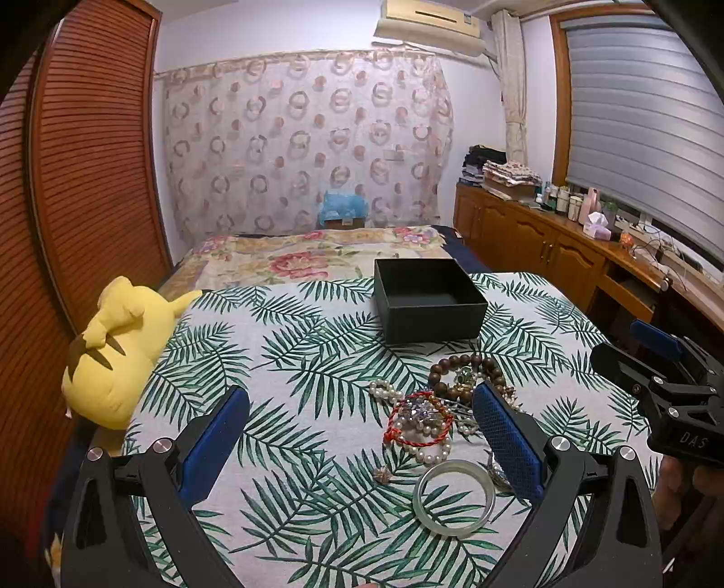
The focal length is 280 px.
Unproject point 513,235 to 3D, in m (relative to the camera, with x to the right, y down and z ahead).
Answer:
(0.976, -0.467, 1.559)

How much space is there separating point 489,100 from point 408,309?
8.181 feet

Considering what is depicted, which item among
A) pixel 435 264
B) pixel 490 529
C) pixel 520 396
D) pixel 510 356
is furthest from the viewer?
pixel 435 264

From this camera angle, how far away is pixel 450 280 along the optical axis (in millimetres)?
423

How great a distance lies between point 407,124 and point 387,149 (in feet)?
0.891

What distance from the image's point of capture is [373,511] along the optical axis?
0.582 ft

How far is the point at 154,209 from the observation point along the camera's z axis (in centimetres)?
98.4

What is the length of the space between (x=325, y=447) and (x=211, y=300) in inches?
12.85

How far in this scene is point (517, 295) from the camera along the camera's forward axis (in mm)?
444

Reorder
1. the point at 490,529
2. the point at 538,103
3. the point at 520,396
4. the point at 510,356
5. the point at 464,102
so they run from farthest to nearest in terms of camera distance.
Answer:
the point at 464,102, the point at 538,103, the point at 510,356, the point at 520,396, the point at 490,529

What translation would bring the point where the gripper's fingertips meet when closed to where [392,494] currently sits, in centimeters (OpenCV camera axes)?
(2.6, 11.8, 6.0)

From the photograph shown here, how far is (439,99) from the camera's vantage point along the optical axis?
1.700m

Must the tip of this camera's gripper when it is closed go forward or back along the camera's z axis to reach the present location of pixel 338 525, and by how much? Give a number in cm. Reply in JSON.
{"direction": "forward", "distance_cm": 3.6}

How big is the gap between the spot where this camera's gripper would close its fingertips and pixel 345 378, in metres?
0.172

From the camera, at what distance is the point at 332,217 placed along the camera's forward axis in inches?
80.66

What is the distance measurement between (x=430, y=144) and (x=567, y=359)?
212.1 centimetres

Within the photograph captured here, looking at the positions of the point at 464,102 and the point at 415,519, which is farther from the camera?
the point at 464,102

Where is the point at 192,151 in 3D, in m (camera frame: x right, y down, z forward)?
(-1.300, -1.205, 1.605)

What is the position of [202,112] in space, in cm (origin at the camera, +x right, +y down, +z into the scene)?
(-119.9, -147.6, 145.9)

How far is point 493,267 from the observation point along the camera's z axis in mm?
1831

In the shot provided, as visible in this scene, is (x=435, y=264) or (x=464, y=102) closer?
(x=435, y=264)

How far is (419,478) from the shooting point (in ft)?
0.643

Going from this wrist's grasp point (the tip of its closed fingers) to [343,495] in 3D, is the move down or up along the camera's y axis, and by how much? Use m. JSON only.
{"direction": "down", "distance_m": 0.118}

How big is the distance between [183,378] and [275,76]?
7.155 feet

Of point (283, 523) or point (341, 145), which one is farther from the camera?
point (341, 145)

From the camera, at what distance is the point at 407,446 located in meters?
0.228

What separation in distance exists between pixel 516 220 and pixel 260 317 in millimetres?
1696
